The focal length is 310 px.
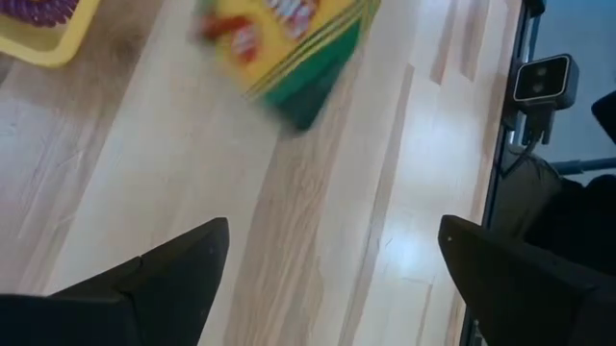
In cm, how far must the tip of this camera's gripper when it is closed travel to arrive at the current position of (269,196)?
9.6

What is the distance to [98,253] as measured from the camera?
0.502ft

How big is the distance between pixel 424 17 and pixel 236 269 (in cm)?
25.8

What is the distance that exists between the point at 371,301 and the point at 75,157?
0.694 ft

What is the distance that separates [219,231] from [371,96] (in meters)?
0.18

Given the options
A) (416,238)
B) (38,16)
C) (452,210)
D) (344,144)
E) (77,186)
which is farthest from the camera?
(452,210)

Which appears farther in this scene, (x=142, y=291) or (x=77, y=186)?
(x=77, y=186)

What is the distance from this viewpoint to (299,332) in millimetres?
208

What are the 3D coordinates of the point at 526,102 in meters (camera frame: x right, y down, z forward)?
(0.219, -0.074, 0.311)

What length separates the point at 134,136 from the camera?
0.16 m

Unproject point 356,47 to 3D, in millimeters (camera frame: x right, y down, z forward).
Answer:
(35, -97, 234)

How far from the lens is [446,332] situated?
28.2 centimetres

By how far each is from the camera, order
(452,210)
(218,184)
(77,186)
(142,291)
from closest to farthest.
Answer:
(142,291) → (77,186) → (218,184) → (452,210)

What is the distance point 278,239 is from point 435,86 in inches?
7.68

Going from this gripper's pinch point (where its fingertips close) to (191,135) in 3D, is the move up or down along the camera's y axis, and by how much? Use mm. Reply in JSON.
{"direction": "up", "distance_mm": 42}

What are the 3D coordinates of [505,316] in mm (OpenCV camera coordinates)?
(49, 35, 77)

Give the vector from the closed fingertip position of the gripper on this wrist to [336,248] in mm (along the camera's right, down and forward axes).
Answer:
(9, 33, 114)

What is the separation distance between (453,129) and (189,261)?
276mm

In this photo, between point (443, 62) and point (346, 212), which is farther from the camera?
point (443, 62)

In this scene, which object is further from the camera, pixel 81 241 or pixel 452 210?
pixel 452 210

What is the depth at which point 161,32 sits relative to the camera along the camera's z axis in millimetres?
168

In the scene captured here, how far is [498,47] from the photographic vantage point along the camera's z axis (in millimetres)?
328

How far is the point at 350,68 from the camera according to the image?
23.2 cm

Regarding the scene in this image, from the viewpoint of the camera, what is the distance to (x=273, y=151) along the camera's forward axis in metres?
0.20

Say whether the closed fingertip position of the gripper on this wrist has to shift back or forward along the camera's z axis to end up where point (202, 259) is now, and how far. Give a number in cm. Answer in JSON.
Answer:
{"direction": "back", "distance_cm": 2.5}

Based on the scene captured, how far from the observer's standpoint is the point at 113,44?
6.18 inches
